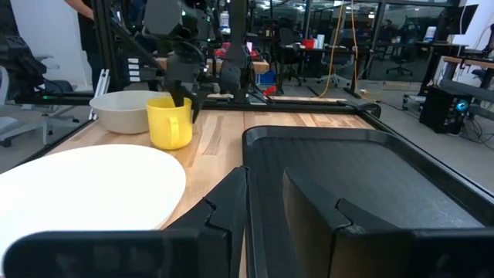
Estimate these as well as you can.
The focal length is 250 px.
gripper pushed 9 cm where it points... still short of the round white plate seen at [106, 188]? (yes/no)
yes
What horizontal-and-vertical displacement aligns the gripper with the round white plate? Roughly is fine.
Shift 22 cm left and 14 cm down.
